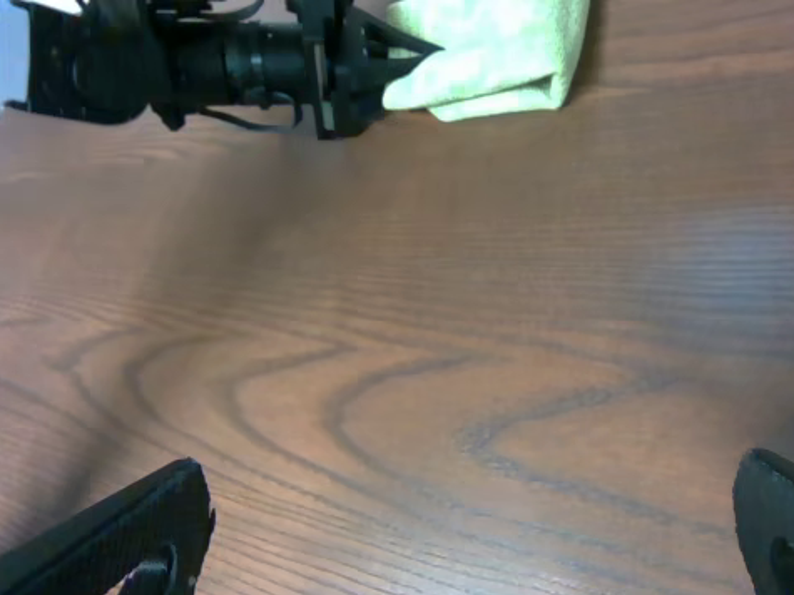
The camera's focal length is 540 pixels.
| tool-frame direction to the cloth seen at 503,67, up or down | up |
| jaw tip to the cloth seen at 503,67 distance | 31cm |
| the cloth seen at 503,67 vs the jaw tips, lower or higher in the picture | higher |
